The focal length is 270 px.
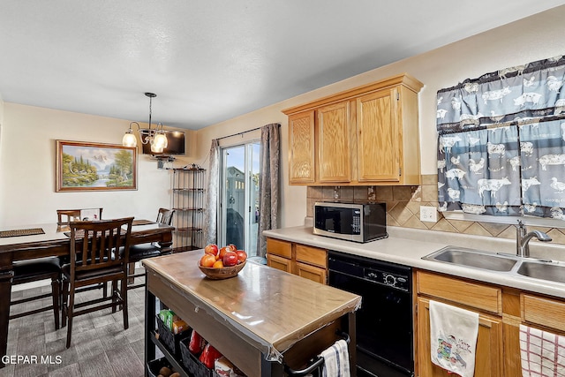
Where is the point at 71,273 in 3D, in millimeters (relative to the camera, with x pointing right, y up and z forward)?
(-1846, -740, 2389)

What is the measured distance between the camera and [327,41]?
7.30ft

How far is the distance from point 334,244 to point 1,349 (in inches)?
108

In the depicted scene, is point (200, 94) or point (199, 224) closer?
point (200, 94)

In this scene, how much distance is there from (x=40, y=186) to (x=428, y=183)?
197 inches

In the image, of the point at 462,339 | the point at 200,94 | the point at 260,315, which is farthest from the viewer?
the point at 200,94

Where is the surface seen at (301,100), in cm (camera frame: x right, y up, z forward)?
(24, 112, 348)

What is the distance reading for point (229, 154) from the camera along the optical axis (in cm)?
503

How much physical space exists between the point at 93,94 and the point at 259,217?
8.57ft

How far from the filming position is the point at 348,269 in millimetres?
2125

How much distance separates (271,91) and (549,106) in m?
2.54

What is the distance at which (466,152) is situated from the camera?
211 cm

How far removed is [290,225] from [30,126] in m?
3.95

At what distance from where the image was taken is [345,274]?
2146 millimetres

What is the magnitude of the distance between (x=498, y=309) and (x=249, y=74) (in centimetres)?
275

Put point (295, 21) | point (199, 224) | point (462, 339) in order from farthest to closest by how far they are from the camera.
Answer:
1. point (199, 224)
2. point (295, 21)
3. point (462, 339)

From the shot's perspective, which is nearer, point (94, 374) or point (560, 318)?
point (560, 318)

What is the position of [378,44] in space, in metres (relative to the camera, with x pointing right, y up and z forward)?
(0.79, 1.19, 2.25)

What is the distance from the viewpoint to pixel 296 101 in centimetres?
354

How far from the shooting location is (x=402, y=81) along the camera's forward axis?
2162 millimetres

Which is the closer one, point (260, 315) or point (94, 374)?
point (260, 315)

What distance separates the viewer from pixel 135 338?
98.5 inches

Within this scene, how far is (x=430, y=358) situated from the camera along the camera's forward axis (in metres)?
1.72
